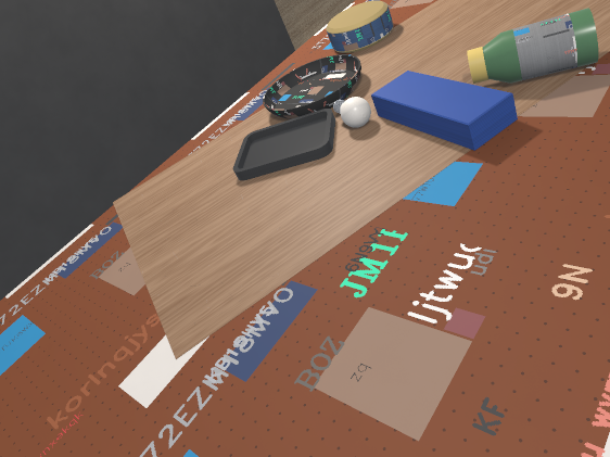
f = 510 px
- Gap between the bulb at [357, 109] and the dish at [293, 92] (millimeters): 23 mm
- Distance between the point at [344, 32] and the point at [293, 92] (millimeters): 106 mm
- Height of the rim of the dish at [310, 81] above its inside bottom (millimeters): 15 mm
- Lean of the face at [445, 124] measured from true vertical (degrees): 1°
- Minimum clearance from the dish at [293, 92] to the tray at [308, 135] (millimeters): 5 mm
